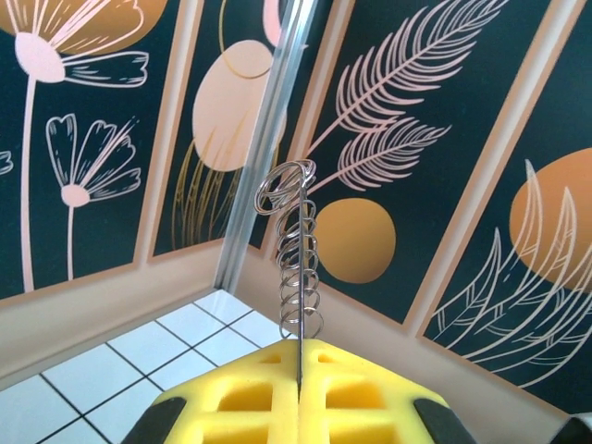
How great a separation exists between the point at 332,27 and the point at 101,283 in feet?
2.041

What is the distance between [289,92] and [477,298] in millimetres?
539

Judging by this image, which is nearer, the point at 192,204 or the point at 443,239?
the point at 443,239

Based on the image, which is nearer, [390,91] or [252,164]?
[390,91]

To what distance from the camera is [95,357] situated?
1.835 feet

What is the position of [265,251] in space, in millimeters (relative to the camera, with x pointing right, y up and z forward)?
(-66, -63, 850)

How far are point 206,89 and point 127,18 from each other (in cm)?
17.7

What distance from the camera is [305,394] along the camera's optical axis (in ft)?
0.216

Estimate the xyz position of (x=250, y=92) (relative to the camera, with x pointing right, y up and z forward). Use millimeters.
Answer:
(-86, 257, 715)

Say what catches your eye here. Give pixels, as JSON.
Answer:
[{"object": "hoop", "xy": [298, 268]}]

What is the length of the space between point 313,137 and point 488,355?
52.9 cm

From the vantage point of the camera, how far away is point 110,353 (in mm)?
576

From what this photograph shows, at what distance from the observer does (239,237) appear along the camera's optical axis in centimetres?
85.5

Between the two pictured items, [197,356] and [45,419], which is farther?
[197,356]

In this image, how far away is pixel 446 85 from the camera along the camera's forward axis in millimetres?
623

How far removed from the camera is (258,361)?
0.078 metres

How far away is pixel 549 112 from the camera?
559 millimetres

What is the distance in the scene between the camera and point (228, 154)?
741 millimetres
